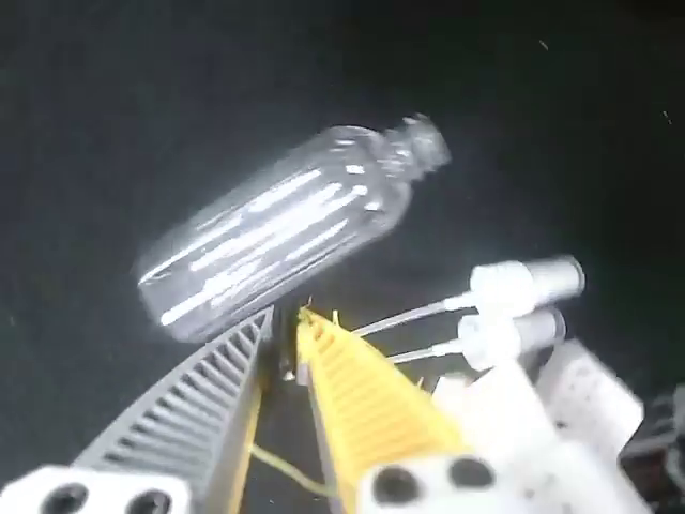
Question: How far does the camera sit from the spot at pixel (x=30, y=65)?
Answer: 0.176m

Question: dist the spot at pixel (x=30, y=65) to the spot at pixel (x=33, y=322)?
Answer: 0.114m

Question: In this image, which is closer: the spot at pixel (x=275, y=117) or the spot at pixel (x=291, y=470)?
Answer: the spot at pixel (x=275, y=117)

Question: Q: distance between the spot at pixel (x=275, y=117) and the spot at pixel (x=179, y=421)?
Answer: 0.124m

Question: Is the spot at pixel (x=179, y=421) less than 0.039m away from where the picture was taken? True or false?
Answer: false

